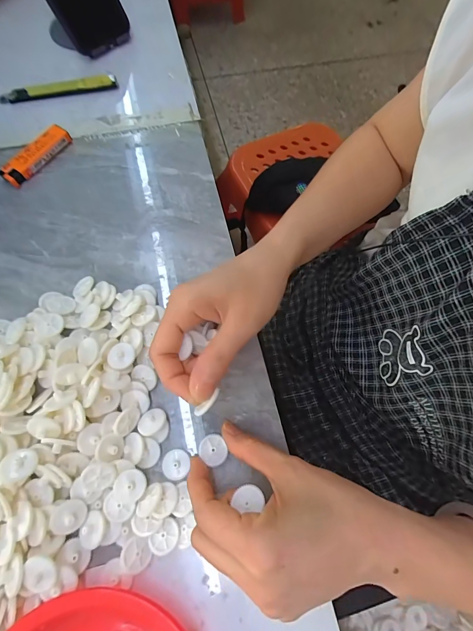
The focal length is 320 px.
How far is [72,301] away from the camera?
28.1cm

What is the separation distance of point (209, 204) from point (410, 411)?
0.266m

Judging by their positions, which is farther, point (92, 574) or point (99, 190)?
point (99, 190)

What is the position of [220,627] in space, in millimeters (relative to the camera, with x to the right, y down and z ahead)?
(-11, 204, 222)

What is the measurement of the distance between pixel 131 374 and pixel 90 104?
0.325m

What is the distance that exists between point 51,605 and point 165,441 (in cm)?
11.1

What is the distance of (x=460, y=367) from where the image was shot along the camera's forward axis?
0.719 ft

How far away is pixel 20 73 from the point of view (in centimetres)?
39.0

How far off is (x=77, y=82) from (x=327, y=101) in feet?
5.035

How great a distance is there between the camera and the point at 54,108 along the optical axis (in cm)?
36.4

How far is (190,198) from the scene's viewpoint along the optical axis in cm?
33.1

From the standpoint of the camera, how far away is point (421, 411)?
0.261 m

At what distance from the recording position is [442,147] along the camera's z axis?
0.198 m

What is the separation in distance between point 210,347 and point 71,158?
286 millimetres

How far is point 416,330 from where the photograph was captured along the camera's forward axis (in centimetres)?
23.7

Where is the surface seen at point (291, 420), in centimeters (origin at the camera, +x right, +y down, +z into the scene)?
(6.0, 11.5, 35.9)

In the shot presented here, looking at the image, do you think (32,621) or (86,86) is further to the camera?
(86,86)

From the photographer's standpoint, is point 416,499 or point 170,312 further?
point 416,499

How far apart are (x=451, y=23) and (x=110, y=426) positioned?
387 millimetres

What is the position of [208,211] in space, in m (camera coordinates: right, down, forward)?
(-0.029, -0.107, 0.325)

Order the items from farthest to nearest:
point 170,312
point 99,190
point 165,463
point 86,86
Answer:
point 86,86 → point 99,190 → point 165,463 → point 170,312

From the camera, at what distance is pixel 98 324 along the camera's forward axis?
10.74 inches

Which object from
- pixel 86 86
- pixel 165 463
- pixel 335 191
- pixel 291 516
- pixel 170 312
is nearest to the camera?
pixel 291 516
